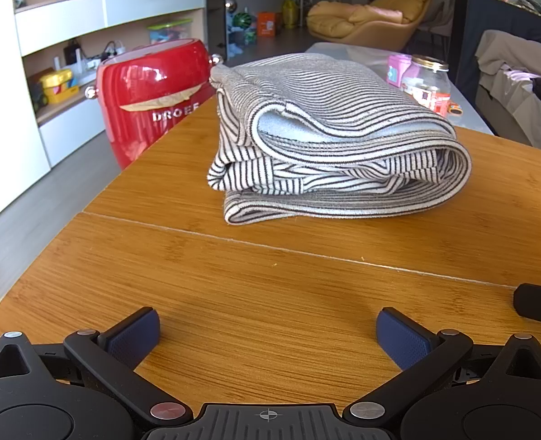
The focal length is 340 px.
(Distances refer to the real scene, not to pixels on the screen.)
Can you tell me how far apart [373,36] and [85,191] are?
1878 millimetres

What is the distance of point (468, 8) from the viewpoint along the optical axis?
1.669 m

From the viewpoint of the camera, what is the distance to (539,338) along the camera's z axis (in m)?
0.137

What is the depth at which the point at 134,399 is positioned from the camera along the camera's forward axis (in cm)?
6.1

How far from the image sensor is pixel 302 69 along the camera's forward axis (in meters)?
0.250

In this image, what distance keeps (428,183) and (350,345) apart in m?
0.138

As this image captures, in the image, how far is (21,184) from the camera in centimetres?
117.7

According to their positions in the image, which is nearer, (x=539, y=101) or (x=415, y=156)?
(x=415, y=156)

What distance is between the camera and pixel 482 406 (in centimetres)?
5.0

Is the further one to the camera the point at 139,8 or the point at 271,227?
the point at 139,8

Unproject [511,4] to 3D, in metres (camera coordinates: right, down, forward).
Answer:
(1.647, -1.489, 1.517)

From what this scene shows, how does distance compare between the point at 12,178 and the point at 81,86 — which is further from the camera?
the point at 81,86

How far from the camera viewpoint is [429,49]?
3.728 meters

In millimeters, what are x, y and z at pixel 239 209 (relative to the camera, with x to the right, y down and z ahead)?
(-19, -6, 204)

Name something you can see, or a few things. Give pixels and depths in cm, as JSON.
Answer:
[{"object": "striped garment", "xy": [334, 149], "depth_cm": 18.7}, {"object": "desk", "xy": [311, 294], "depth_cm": 17.1}]

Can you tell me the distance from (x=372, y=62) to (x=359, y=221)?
1.198 meters

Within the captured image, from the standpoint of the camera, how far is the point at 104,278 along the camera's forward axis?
17.6cm

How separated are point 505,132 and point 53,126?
7.405 ft
